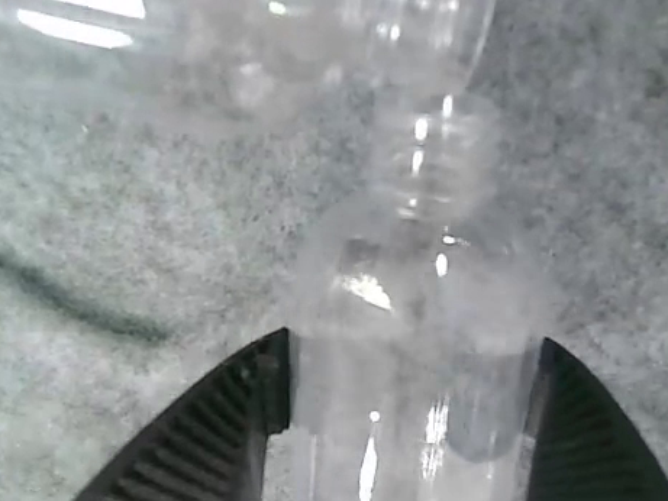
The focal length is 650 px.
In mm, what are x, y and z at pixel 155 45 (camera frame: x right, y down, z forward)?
(-29, -34, 111)

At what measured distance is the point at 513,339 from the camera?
0.123 m

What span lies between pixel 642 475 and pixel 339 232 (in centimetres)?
6.3

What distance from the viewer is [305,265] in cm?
12.4

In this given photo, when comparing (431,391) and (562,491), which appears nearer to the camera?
(562,491)

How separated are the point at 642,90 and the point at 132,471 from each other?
0.100m

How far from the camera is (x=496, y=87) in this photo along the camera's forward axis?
11.0cm

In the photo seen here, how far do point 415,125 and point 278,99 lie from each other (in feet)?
0.078

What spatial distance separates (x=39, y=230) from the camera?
5.12 inches

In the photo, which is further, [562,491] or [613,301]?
[613,301]

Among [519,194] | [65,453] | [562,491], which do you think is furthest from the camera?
[65,453]

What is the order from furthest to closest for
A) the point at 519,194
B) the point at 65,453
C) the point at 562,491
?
the point at 65,453, the point at 519,194, the point at 562,491

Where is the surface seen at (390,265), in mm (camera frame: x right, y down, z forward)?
(10, 3, 119)

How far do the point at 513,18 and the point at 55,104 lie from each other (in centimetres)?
7.9

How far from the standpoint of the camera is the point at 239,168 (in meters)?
0.120

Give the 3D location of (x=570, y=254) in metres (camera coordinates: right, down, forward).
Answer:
(0.046, 0.001, 0.123)

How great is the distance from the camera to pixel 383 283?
0.394ft

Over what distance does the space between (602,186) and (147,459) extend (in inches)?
3.49

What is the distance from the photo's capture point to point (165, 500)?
3.51 inches

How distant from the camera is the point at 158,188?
4.88 inches

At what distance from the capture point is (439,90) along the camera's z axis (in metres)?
0.111
